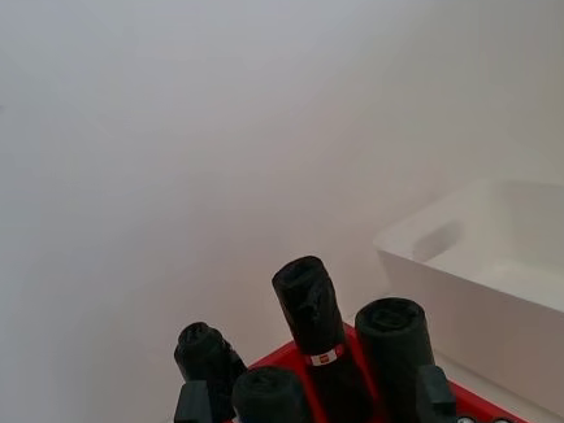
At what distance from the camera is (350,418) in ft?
1.422

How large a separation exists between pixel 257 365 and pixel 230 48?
0.306 meters

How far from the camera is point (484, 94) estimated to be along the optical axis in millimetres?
677

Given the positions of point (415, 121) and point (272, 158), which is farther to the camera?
point (415, 121)

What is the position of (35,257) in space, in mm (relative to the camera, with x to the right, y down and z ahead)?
(-217, 41, 454)

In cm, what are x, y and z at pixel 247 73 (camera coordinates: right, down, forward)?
(-3.4, -13.9, 52.0)

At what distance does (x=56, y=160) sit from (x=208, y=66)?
6.52 inches

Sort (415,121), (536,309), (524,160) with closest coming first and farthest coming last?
(536,309), (415,121), (524,160)

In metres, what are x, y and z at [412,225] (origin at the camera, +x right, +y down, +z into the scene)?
(0.146, 0.015, 0.570)

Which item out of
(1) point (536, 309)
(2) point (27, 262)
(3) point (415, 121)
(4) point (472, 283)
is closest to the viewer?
(1) point (536, 309)

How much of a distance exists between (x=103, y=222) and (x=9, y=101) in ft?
0.419

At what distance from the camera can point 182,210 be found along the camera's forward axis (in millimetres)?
511

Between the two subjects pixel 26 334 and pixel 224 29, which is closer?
pixel 26 334

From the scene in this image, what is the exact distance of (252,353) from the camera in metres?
0.577

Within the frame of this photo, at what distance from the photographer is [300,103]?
21.77 inches

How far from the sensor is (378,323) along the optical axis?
1.021 feet

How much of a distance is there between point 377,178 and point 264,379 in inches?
14.94

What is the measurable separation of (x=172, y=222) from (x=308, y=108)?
7.51 inches

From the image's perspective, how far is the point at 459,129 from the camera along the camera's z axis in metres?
0.668

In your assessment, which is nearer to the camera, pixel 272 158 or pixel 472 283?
pixel 472 283

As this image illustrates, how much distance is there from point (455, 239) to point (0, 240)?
0.470 m

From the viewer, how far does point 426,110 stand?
0.636 m

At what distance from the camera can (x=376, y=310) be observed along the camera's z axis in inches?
12.81
